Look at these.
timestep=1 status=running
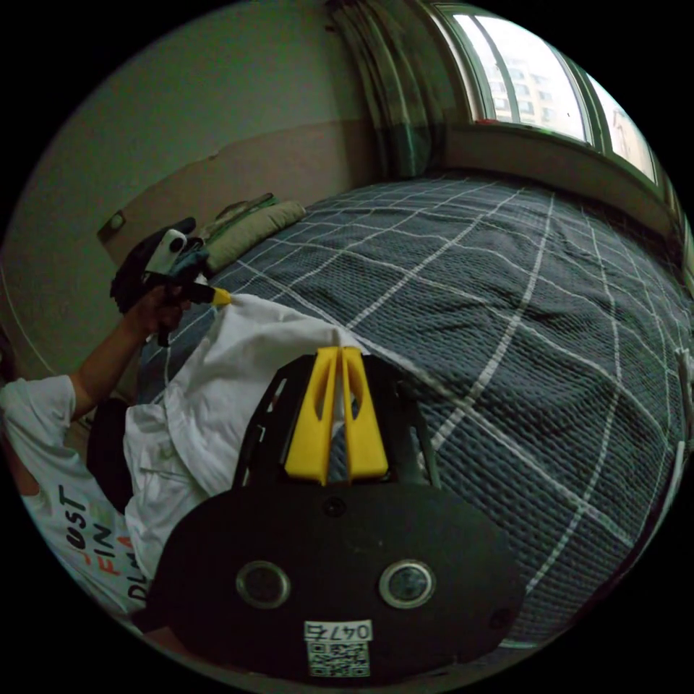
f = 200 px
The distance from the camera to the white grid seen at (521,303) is 11.6 inches.
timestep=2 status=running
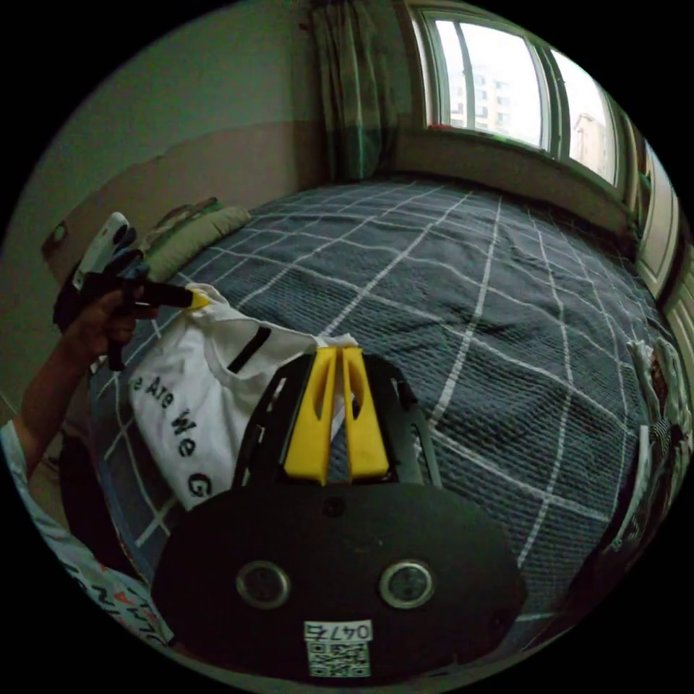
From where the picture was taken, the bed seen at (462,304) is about 15.3 inches away.
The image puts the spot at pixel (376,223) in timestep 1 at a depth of 26.9 inches.
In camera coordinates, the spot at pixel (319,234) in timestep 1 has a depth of 29.3 inches.
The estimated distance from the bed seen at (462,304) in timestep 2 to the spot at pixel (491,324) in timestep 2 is 3.0 inches.
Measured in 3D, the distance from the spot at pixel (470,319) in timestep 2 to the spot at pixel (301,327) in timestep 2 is 13.3 inches.
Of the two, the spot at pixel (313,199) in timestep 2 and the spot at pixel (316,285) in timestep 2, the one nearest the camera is the spot at pixel (316,285) in timestep 2.
